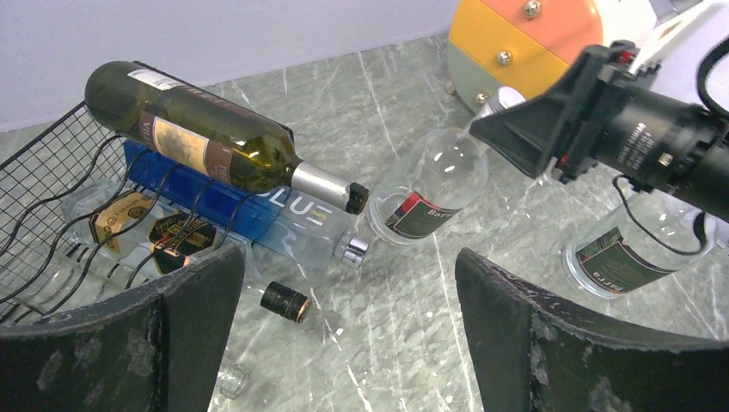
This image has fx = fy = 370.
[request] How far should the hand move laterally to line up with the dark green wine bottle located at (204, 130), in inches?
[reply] In the left-right direction, the dark green wine bottle located at (204, 130) is displaced from the claw by 5.5 inches to the left.
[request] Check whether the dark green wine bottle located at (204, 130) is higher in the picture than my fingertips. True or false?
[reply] True.
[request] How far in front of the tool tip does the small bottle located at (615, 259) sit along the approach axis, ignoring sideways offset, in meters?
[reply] The forward offset of the small bottle located at (615, 259) from the gripper's fingertips along the tool axis is 0.148 meters.
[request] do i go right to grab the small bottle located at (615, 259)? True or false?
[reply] true
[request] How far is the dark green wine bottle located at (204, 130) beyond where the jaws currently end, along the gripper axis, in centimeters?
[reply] Measured along the approach axis, the fingertips are short of the dark green wine bottle located at (204, 130) by 18.5 centimeters.
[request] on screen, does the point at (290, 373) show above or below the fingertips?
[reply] In the photo, the point at (290, 373) is below the fingertips.
